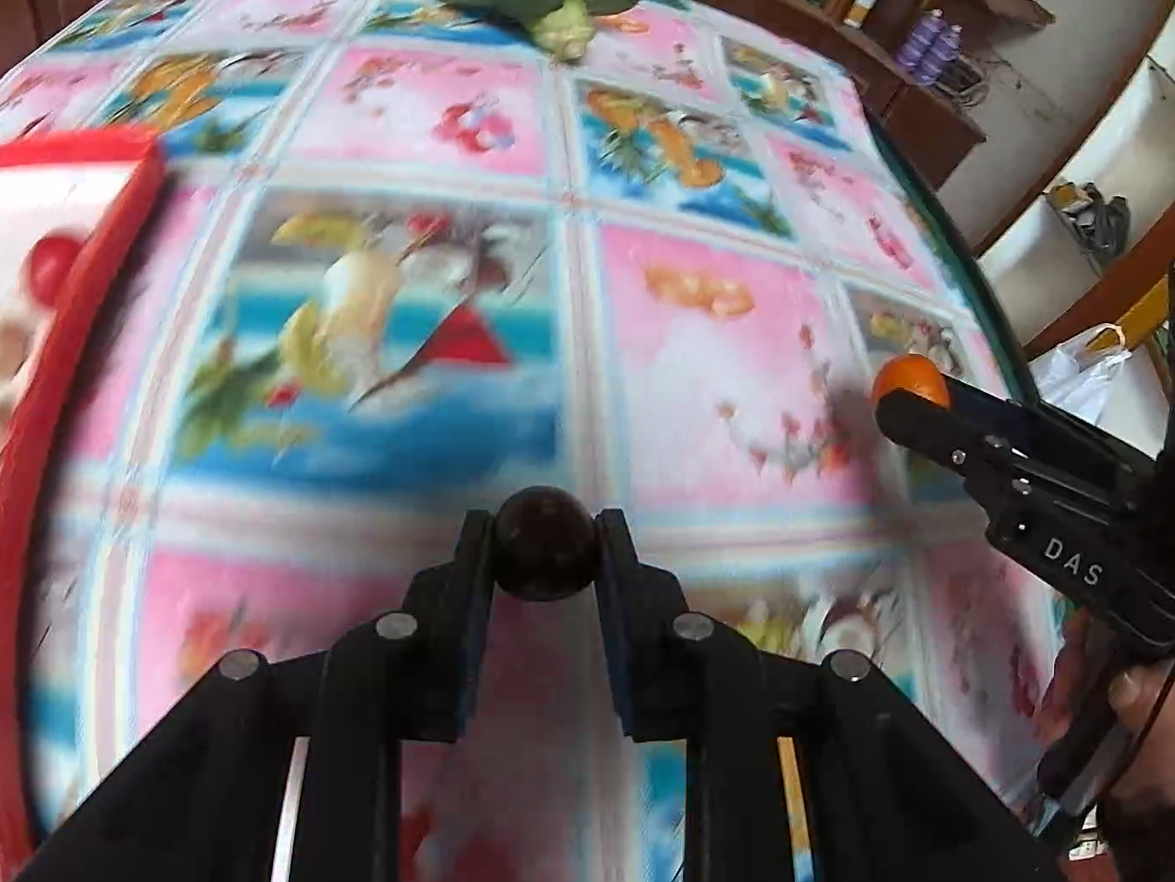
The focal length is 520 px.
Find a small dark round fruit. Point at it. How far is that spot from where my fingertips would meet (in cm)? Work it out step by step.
Where the fingertips would meet: pixel (540, 527), depth ≈ 13.1 cm
Small dark round fruit: pixel (546, 551), depth ≈ 10.4 cm
Ahead = object depth - fingertip depth = 10.4 - 13.1 = -2.7 cm
Right of the fingertips ≈ 0.1 cm
Down from the fingertips ≈ -0.2 cm
Distance = sqrt(ahead^2 + right^2 + down^2) = sqrt((-2.7)^2 + 0.1^2 + (-0.2)^2) = 2.7 cm
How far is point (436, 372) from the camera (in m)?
0.164
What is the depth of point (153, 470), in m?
0.124
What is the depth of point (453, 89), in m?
0.250
